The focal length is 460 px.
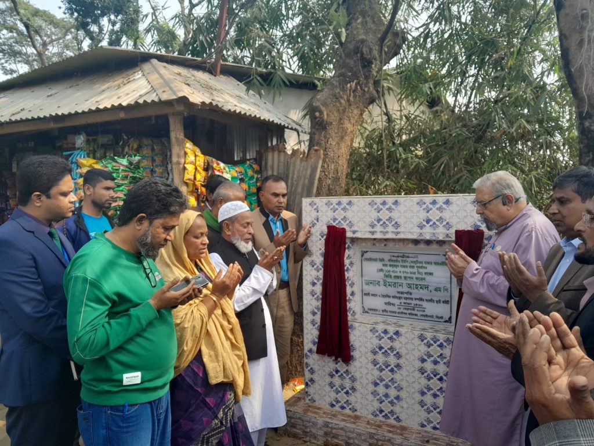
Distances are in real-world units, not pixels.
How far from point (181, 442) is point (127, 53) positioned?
556 cm

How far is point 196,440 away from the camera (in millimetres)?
2486

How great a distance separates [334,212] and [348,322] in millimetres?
929

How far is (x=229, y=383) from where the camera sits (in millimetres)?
2693

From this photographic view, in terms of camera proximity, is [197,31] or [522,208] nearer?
[522,208]

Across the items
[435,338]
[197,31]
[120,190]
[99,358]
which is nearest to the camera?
[99,358]

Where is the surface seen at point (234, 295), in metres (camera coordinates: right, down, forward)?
(-0.42, 0.49, 3.10)

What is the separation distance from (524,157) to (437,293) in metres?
4.10

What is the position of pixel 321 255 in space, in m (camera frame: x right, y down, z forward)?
(0.21, 0.28, 3.95)

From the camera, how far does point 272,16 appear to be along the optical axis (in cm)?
758

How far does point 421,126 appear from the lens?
24.4 feet

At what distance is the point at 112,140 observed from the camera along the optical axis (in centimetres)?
620

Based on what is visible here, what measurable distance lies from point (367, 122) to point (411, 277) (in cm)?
479

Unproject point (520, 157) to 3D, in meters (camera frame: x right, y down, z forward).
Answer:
(3.25, -0.95, 6.64)

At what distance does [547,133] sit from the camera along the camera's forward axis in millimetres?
6570

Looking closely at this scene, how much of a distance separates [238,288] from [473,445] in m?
1.91

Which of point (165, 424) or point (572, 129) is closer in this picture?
point (165, 424)

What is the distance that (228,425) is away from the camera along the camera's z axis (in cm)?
265

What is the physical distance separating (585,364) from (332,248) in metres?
2.57

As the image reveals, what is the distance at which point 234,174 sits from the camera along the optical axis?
5.76 m

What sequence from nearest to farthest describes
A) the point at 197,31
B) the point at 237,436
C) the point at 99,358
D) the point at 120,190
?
the point at 99,358, the point at 237,436, the point at 120,190, the point at 197,31

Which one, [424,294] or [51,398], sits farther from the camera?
[424,294]

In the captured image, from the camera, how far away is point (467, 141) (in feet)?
22.4
